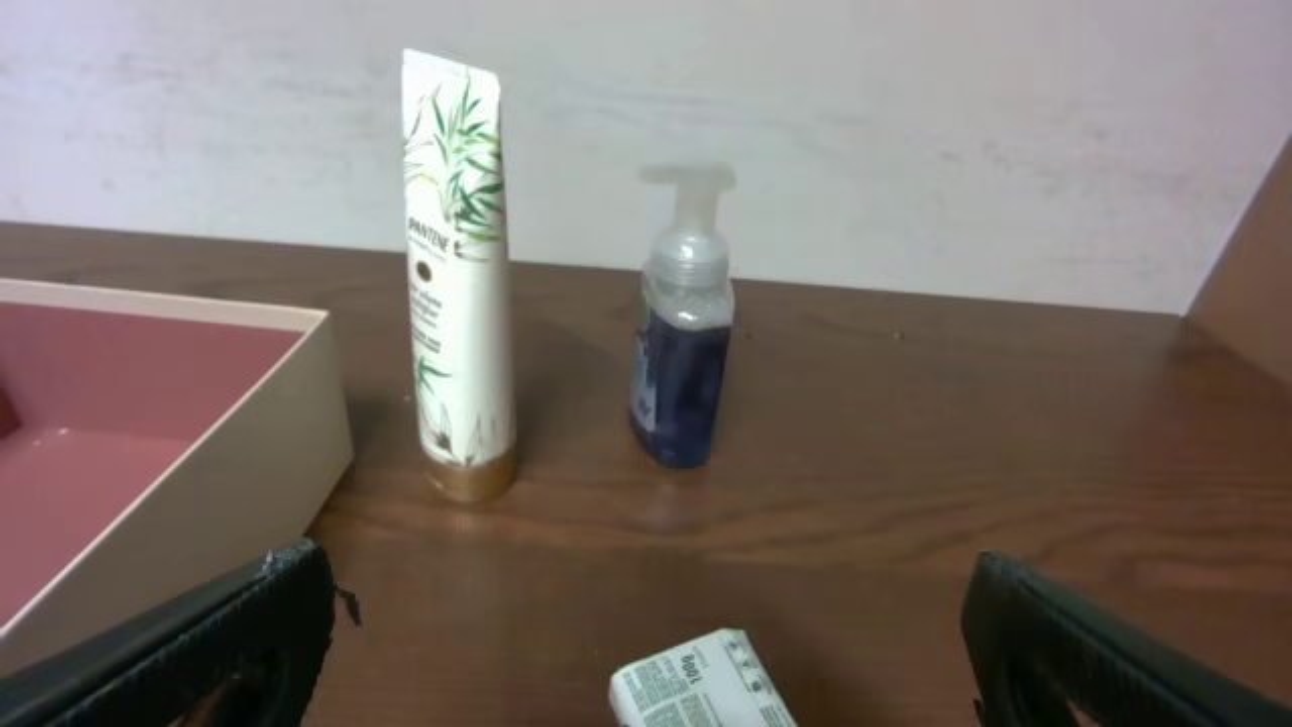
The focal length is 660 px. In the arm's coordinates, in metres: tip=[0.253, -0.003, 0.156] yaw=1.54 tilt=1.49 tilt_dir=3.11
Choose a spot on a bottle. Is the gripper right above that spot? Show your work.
Bottle: at (689, 299)
Spot straight below the gripper: below the image
Offset right in the image: about 0.025 m
Offset up in the image: about 0.247 m
Image right, in the arm's axes = (cos(yaw), sin(yaw)) = (cos(1.54), sin(1.54)) = (0.031, 1.000)
Image up, in the arm's axes = (-sin(yaw), cos(yaw)) = (-1.000, 0.031)
Move = offset right * image right + offset up * image up = 0.025 * (0.031, 1.000) + 0.247 * (-1.000, 0.031) = (-0.246, 0.033) m
Target = tip + move = (0.253, -0.003) + (-0.246, 0.033) = (0.007, 0.030) m
Distance to move = sqrt((-0.246)^2 + 0.033^2) = 0.248 m
Lined up (within 0.02 m)? 0.248 >= 0.02, so no
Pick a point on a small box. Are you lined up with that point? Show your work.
Small box: at (128, 517)
Spot straight below the gripper: below the image
Offset right in the image: about -0.153 m
Offset up in the image: about 0.080 m
Image right, in the arm's axes = (cos(yaw), sin(yaw)) = (cos(1.54), sin(1.54)) = (0.031, 1.000)
Image up, in the arm's axes = (-sin(yaw), cos(yaw)) = (-1.000, 0.031)
Move = offset right * image right + offset up * image up = -0.153 * (0.031, 1.000) + 0.080 * (-1.000, 0.031) = (-0.085, -0.151) m
Target = tip + move = (0.253, -0.003) + (-0.085, -0.151) = (0.168, -0.154) m
Distance to move = sqrt((-0.085)^2 + (-0.151)^2) = 0.173 m
Lined up (within 0.02 m)? 0.173 >= 0.02, so no
